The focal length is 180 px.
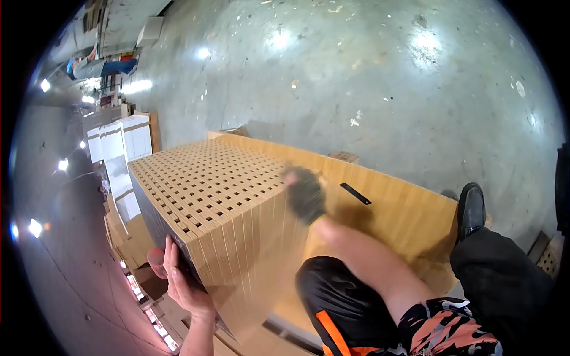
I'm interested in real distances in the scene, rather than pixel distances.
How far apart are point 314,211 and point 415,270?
413 millimetres

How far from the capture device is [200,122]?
0.997m

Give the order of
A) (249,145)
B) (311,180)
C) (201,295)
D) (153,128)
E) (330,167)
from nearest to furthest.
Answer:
(201,295) < (311,180) < (330,167) < (249,145) < (153,128)

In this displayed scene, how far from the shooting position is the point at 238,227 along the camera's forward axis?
11.47 inches

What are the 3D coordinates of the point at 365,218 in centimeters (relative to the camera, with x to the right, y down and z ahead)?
(21.3, 8.5, 49.3)

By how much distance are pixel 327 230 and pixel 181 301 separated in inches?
11.95

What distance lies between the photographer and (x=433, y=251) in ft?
1.325

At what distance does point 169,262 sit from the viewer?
23.4cm

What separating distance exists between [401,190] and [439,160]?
20.6 centimetres

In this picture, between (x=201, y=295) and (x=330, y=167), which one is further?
(x=330, y=167)

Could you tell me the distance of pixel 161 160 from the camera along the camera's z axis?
0.469 meters

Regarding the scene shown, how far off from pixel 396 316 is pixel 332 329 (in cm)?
16.3

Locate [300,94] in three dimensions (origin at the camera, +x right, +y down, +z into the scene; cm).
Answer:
(3.2, -35.0, 60.7)

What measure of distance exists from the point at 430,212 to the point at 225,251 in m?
0.504

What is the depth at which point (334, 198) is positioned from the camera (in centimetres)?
53.0

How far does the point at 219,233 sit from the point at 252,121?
2.116 ft

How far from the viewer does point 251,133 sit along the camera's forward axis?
797 mm

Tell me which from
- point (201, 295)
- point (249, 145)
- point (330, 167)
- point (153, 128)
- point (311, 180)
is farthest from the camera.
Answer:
point (153, 128)

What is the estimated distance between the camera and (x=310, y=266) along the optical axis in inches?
14.83

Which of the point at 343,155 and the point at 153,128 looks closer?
the point at 343,155

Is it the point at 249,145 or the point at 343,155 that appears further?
the point at 249,145

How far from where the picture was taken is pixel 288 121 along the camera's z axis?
0.680m

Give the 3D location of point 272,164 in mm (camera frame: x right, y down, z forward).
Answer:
(-55, -70, 515)
